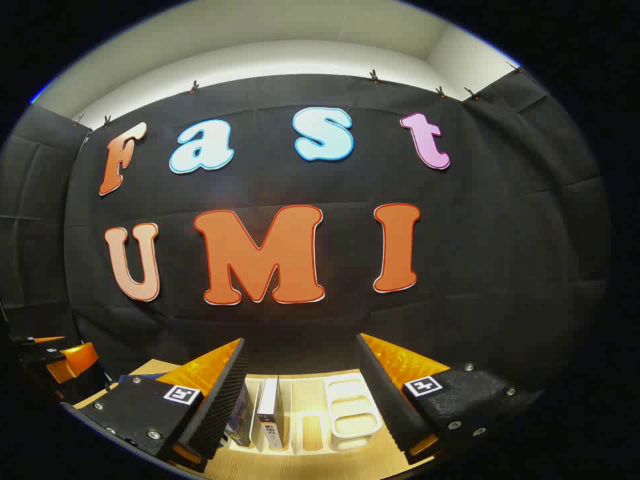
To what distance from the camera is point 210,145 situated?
1.696 feet

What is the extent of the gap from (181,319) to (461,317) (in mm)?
1088

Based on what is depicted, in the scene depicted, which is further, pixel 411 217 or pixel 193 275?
pixel 411 217

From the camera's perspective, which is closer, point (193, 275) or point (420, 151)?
point (193, 275)

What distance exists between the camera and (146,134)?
46.1 centimetres

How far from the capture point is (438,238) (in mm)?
658

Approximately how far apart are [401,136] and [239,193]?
22.80 inches

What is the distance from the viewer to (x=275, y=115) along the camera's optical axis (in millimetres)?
548

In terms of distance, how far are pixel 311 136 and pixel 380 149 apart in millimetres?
222

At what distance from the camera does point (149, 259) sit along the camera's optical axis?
0.50 meters

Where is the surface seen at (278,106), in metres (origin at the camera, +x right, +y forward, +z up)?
(-0.116, 0.548, 0.491)

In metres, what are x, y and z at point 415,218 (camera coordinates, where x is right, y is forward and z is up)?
(0.309, 0.631, 0.079)

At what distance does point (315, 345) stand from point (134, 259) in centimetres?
69.1

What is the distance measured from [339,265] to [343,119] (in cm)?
52.3

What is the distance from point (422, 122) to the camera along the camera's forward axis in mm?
635

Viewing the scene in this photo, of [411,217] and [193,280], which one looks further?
[411,217]

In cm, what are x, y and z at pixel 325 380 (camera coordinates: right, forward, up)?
(2.7, 42.0, -39.3)

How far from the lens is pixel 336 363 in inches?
25.56

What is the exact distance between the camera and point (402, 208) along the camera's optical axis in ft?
2.03

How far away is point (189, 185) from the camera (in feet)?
1.68

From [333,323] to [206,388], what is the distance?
0.60 metres
